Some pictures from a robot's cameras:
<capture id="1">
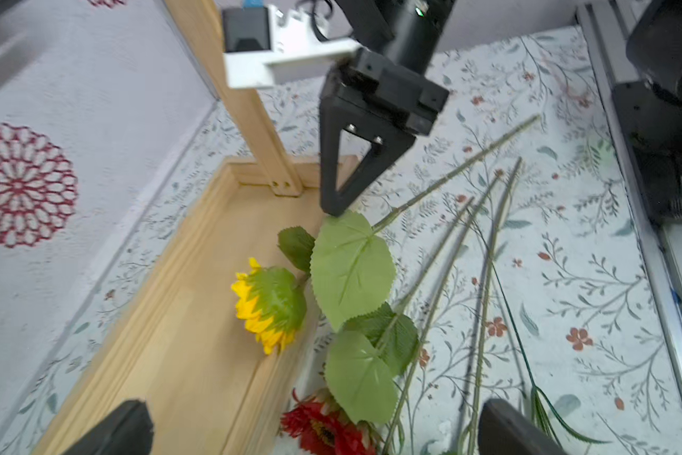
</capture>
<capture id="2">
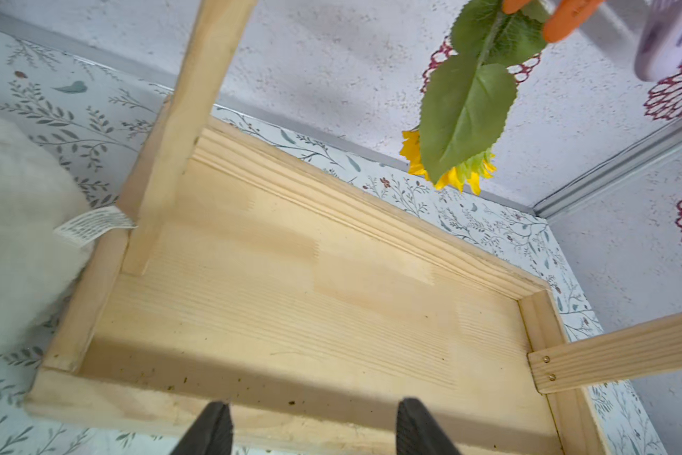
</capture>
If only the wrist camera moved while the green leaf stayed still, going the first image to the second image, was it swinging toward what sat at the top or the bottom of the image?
The bottom.

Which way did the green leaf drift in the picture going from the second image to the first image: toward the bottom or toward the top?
Toward the bottom.

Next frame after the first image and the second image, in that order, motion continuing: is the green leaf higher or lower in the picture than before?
Higher.

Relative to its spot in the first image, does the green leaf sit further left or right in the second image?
Right.

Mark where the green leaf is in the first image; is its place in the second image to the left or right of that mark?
Right.

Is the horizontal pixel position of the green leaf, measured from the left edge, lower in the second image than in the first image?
No.

